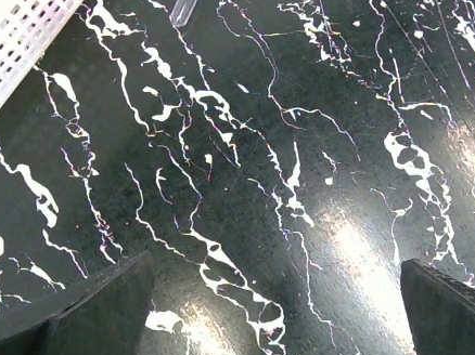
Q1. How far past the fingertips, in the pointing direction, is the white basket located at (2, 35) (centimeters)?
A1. 16.3

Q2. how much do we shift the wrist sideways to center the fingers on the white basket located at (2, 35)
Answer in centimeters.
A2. left: 17.1

